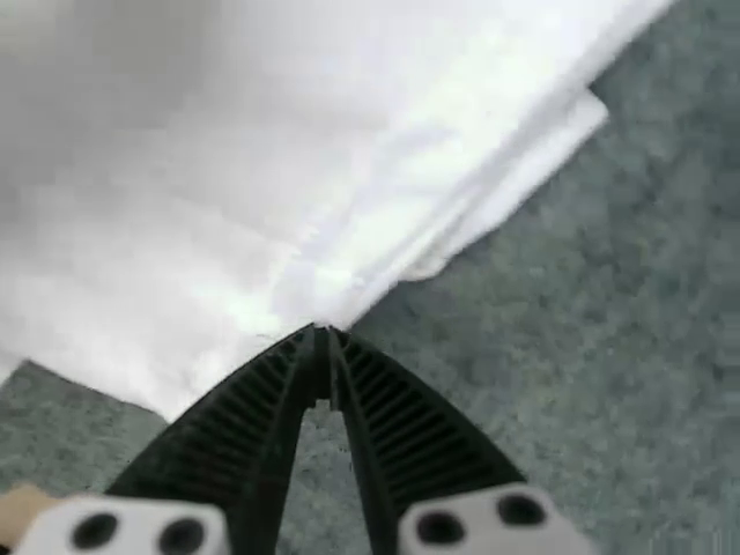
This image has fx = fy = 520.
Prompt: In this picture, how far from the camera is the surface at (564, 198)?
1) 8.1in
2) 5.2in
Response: 2

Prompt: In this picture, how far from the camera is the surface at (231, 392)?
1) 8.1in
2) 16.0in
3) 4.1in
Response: 3

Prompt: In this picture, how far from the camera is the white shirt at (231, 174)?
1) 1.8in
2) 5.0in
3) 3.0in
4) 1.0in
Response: 2

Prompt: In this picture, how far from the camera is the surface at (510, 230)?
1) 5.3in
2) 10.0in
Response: 1

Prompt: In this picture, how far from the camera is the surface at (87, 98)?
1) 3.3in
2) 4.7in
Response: 2

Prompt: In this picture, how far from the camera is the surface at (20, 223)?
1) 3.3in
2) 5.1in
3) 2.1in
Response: 2

